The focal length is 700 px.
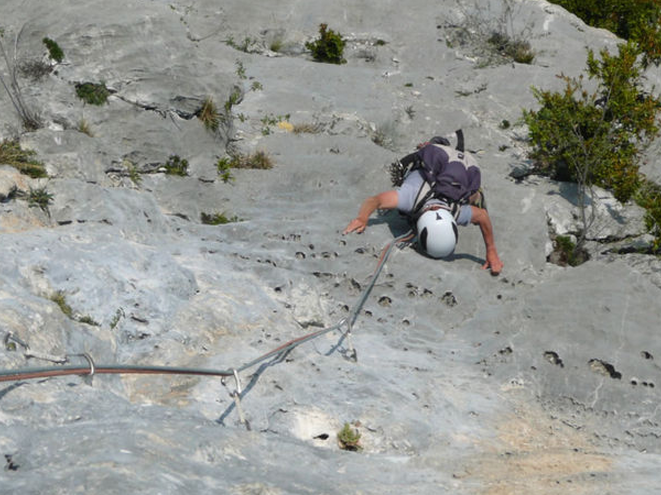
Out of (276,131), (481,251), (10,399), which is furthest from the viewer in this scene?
(276,131)

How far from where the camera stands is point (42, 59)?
1026cm

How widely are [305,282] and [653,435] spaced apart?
377cm

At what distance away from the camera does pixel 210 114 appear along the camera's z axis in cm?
1085

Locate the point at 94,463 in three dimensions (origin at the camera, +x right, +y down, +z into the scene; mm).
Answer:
(-1215, 1113, 3552)

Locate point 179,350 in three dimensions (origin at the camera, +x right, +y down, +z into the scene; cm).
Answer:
(-133, 90, 611)

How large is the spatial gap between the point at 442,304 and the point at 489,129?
6.03 metres

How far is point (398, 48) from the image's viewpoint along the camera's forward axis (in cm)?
1585

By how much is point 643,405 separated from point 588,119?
609 cm

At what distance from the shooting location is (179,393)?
5435mm

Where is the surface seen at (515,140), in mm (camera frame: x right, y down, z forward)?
(3400, -1976, 13122)

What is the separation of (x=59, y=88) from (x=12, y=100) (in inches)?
32.0

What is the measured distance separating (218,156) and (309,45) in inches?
223

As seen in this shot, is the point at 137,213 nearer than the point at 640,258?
Yes

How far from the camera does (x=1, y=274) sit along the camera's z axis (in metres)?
5.86

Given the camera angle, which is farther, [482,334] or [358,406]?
[482,334]

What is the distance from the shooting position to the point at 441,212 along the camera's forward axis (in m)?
8.96

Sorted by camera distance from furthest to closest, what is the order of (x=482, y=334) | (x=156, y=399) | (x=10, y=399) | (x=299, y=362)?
(x=482, y=334) → (x=299, y=362) → (x=156, y=399) → (x=10, y=399)

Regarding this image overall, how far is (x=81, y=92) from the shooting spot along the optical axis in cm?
1017

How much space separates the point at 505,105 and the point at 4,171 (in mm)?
9529

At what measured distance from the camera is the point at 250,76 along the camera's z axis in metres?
13.1

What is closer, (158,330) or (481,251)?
(158,330)

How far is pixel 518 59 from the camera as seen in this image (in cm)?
1576
